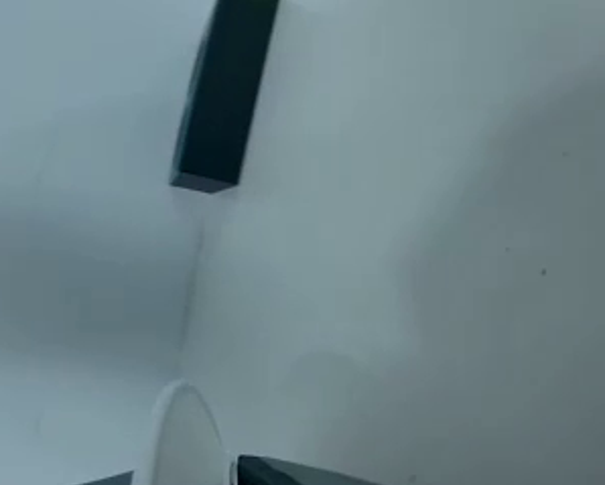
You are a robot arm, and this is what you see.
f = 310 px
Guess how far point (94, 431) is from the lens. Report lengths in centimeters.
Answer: Around 38.3cm.
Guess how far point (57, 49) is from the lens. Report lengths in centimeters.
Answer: Around 34.5cm.
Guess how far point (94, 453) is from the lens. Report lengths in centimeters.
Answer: Around 38.1cm.
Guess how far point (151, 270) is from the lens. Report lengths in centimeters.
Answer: Around 43.2cm.
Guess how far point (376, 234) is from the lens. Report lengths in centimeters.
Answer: Around 15.4cm.
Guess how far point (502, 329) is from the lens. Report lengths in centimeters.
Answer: Around 9.2cm.
